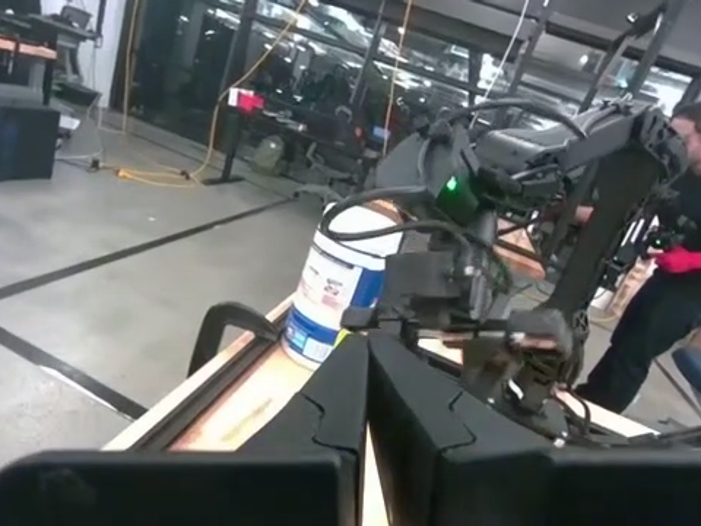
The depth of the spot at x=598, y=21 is 420.1 cm.
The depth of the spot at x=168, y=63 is 483.3 cm.
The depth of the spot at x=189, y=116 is 492.0 cm.
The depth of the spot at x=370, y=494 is 46.6 cm.
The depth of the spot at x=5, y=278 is 203.7 cm.
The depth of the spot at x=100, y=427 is 147.9 cm.
